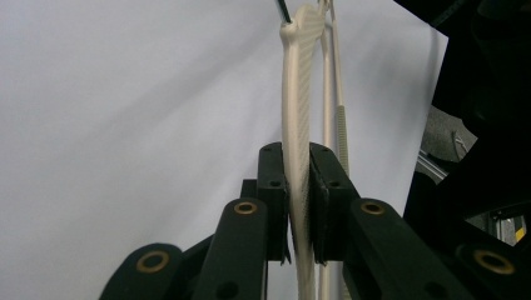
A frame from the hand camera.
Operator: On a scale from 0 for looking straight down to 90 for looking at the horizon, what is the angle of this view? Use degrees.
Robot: 36°
